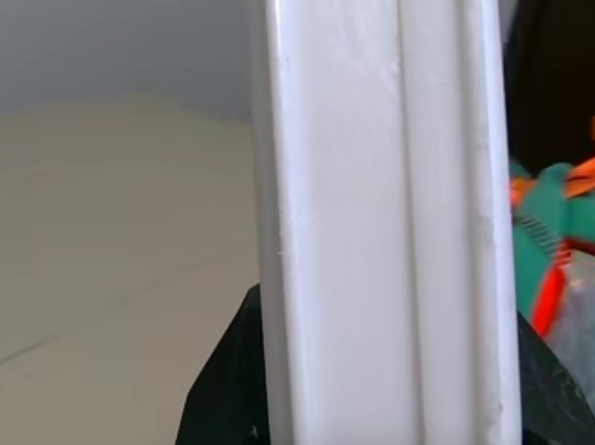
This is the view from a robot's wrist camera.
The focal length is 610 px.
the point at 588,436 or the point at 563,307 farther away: point at 563,307
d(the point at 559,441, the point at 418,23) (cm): 5.4
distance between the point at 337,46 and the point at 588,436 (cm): 5.8
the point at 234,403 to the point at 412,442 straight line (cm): 2.4
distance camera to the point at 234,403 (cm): 7.9
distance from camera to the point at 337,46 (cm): 7.3
